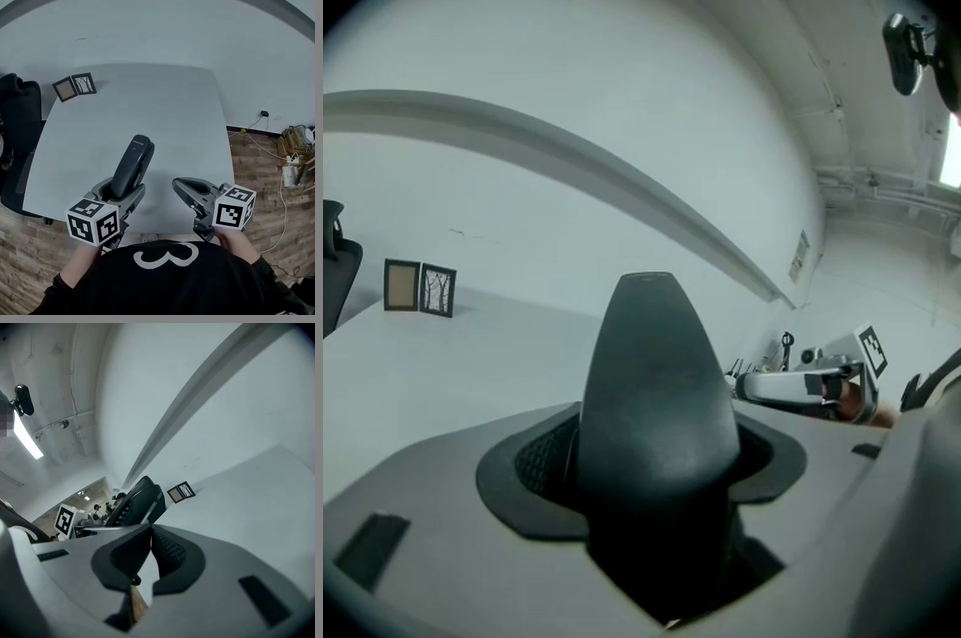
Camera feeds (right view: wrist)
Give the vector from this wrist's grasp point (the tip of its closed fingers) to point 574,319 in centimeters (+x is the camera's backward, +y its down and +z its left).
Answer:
(-72.1, -4.9, 32.1)

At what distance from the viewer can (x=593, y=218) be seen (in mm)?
757

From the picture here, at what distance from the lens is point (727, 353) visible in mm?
1715

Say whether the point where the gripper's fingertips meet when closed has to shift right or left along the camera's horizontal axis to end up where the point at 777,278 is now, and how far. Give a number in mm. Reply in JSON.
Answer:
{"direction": "right", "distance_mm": 1193}

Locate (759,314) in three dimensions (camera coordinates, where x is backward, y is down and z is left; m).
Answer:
(-1.763, -0.044, -1.227)

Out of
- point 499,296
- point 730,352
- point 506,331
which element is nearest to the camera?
point 506,331

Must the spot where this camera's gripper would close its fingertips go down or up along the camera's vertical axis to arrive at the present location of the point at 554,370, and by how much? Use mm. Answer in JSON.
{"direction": "down", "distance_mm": 86}

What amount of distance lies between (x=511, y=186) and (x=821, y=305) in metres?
3.024

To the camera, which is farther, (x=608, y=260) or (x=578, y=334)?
(x=608, y=260)

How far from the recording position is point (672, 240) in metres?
0.976

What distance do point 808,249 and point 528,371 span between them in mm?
2668

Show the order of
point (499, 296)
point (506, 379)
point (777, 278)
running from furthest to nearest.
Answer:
point (777, 278) > point (499, 296) > point (506, 379)

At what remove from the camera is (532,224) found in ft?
2.156

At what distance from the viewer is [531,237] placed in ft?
2.213

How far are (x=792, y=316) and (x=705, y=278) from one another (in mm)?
1754

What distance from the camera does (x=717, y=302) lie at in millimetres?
1352

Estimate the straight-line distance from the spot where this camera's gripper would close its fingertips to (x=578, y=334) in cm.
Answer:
66.3

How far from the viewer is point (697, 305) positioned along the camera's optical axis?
4.127 feet

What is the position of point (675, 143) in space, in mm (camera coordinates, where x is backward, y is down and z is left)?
(-629, -761, -138)

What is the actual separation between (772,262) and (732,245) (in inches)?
21.62

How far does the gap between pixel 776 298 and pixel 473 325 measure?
7.926 ft

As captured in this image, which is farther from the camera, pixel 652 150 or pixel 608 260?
pixel 608 260

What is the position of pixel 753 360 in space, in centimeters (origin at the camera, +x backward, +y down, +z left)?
(-202.8, 50.7, -133.7)

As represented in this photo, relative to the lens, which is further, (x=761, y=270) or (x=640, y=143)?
(x=761, y=270)

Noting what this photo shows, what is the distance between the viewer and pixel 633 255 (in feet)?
2.988

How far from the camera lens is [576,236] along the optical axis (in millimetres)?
756

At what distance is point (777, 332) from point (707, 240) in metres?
1.771
